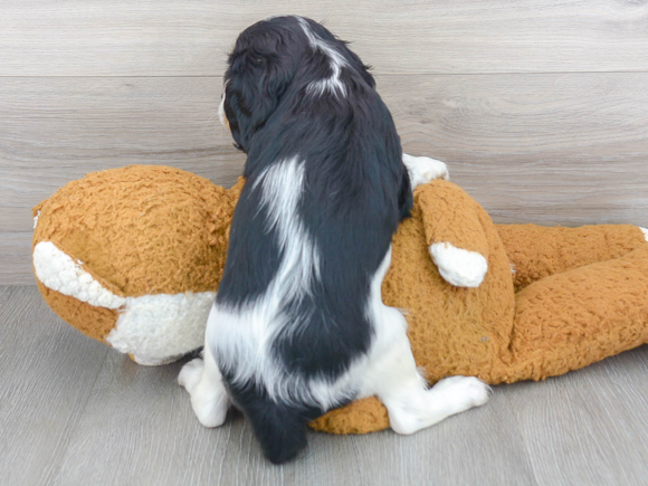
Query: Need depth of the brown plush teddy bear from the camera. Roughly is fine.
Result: approximately 0.70 meters
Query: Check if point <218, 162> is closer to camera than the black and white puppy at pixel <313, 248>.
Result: no
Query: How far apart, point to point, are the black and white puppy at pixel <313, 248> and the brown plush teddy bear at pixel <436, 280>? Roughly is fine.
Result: approximately 0.12 meters
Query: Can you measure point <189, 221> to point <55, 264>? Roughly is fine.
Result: approximately 0.10 meters
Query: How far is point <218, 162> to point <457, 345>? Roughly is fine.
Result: approximately 0.29 meters
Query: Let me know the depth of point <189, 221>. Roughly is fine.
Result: approximately 0.71 meters
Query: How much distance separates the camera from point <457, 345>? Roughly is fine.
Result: approximately 0.70 meters
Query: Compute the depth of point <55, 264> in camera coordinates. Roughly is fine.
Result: approximately 0.68 meters
